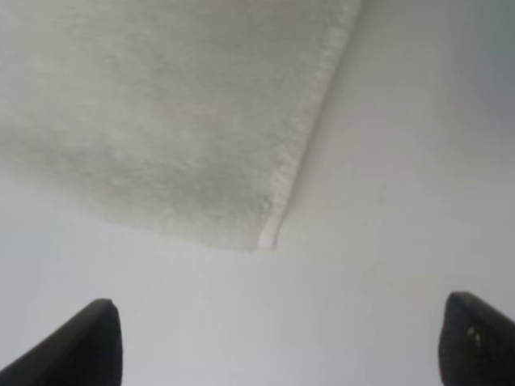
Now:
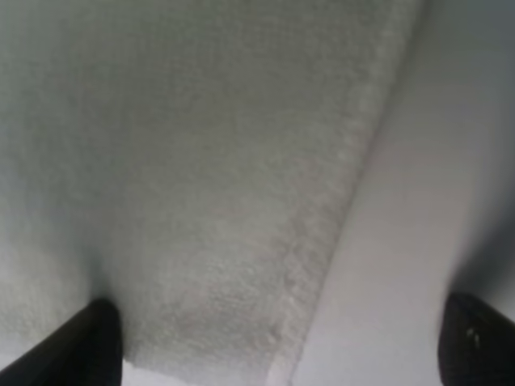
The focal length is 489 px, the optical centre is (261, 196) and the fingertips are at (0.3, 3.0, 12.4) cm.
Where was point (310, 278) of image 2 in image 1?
[293, 158]
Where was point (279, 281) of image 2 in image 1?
[271, 162]
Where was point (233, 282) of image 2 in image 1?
[236, 159]
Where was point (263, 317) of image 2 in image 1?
[259, 189]
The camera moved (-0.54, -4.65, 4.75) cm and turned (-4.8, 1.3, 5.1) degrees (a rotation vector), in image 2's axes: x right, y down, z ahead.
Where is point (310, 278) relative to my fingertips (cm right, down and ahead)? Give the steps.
Match in image 1: (293, 158)
Lens distortion: small
Corrected for the turn = (293, 158) rotated by (4.8, -1.3, -5.1) degrees = (277, 114)
Shift in y = 114 - 278 = -164 px
Pixels from centre = 114 - 196 = -82 px
Depth = (focal length * move down - pixels from centre * move ahead) / shift = (489 * (-4.65) - (-82) * 4.75) / (-164) = (-2273.85 - (-389.5)) / (-164) = -1884.35 / (-164) = 11.5 cm
Right of the camera = (x - centre x) * depth / focal length = (310 - 261) * 11.5 / 489 = 1.2 cm
Down from the camera = (y - centre y) * depth / focal length = (278 - 196) * 11.5 / 489 = 1.9 cm
Offset = (right, down, depth) - fingertips = (1.2, 1.9, 11.5) - (0.3, 3.0, 12.4) = (0.9, -1.1, -0.9) cm
Is that point where the fingertips would close? maybe
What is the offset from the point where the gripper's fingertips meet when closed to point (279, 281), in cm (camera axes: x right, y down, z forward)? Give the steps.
Match in image 1: (271, 162)
Lens distortion: small
Corrected for the turn = (271, 162) rotated by (4.8, -1.3, -5.1) degrees = (255, 120)
Shift in y = 120 - 281 = -161 px
Pixels from centre = 120 - 196 = -76 px
Depth = (focal length * move down - pixels from centre * move ahead) / shift = (489 * (-4.65) - (-76) * 4.75) / (-161) = (-2273.85 - (-361)) / (-161) = -1912.85 / (-161) = 11.9 cm
Right of the camera = (x - centre x) * depth / focal length = (279 - 261) * 11.9 / 489 = 0.4 cm
Down from the camera = (y - centre y) * depth / focal length = (281 - 196) * 11.9 / 489 = 2.1 cm
Offset = (right, down, depth) - fingertips = (0.4, 2.1, 11.9) - (0.3, 3.0, 12.4) = (0.1, -0.9, -0.5) cm
Is that point where the fingertips would close? maybe
